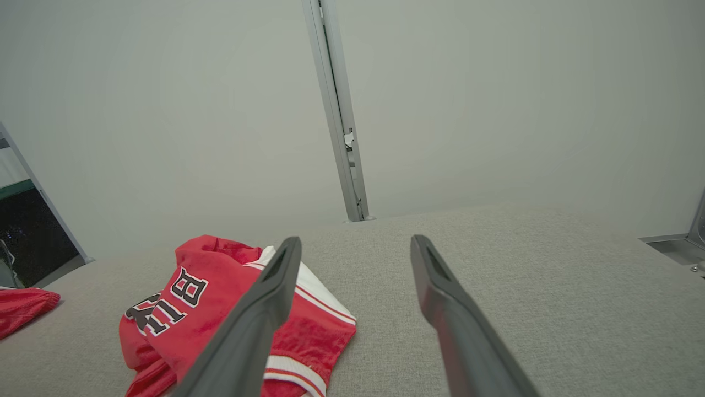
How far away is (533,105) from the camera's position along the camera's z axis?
660mm

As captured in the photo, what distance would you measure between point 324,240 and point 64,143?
0.916m

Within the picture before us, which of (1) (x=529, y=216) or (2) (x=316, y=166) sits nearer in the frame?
(1) (x=529, y=216)

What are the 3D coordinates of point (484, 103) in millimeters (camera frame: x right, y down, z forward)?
(331, -289, 670)

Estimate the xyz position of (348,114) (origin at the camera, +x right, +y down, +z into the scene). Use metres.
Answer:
(-0.010, -0.276, 0.712)

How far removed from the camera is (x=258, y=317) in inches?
2.82

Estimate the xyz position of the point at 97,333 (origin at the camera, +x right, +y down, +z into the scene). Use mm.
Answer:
(-327, 147, 334)

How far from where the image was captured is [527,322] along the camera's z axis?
24.8cm

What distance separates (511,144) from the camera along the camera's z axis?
2.313 ft

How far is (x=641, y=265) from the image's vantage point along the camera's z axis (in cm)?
29.2

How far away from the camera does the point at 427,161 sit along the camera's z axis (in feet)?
2.445

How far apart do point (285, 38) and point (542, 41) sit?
598 mm

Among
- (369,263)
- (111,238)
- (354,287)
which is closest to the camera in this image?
(354,287)

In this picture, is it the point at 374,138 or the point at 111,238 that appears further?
the point at 111,238

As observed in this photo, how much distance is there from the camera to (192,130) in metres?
0.747

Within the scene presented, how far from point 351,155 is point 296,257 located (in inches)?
27.22

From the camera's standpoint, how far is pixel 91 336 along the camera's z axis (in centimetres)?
33.1

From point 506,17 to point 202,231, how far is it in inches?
39.84

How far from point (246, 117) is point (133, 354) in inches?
24.90

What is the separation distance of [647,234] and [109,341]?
123.6cm

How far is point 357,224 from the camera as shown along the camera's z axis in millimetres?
524

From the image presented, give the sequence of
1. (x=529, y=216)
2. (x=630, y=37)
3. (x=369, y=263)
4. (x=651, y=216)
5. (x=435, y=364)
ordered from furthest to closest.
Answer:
(x=651, y=216) > (x=630, y=37) > (x=529, y=216) > (x=369, y=263) > (x=435, y=364)

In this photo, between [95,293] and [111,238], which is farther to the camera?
[111,238]
